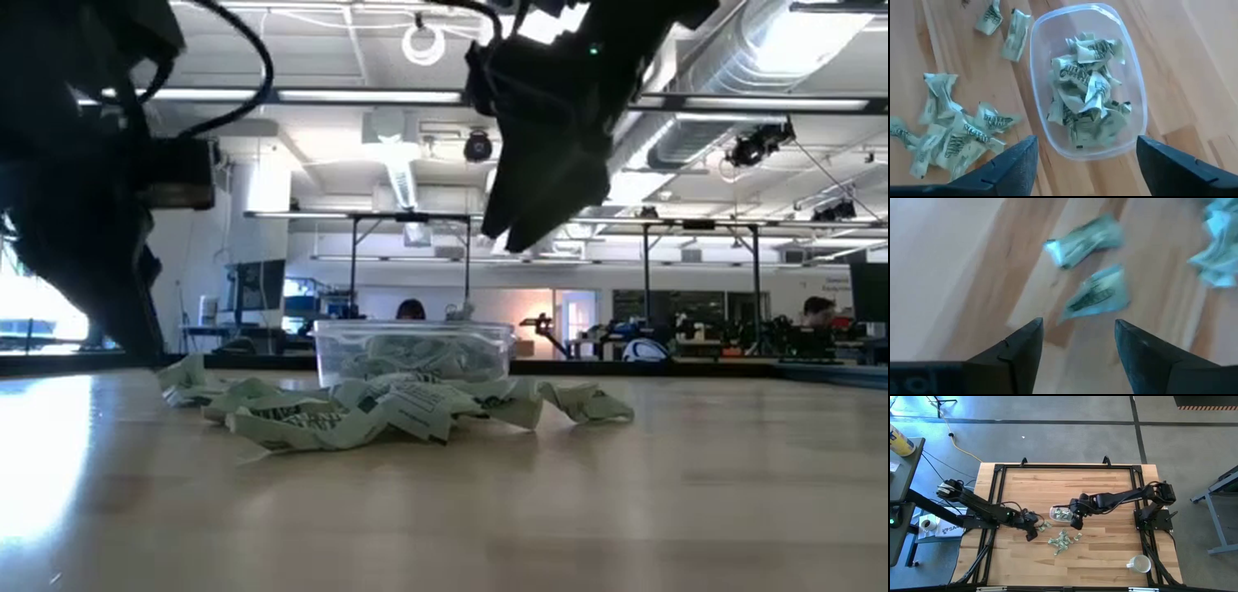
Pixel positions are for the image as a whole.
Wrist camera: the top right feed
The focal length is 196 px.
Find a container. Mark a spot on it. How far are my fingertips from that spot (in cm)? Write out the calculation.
Where the fingertips would meet: pixel (1089, 142), depth ≈ 10.9 cm
Container: pixel (1134, 120), depth ≈ 21.5 cm
Forward = object depth - fingertip depth = 21.5 - 10.9 = 10.6 cm
Right of the fingertips ≈ 6.0 cm
Down from the fingertips ≈ -0.6 cm
Distance = √(forward² + right² + down²) = √(10.6² + 6.0² + (-0.6)²) = 12.2 cm
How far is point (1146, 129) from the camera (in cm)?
21.3
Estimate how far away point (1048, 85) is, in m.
0.227
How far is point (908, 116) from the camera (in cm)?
22.7
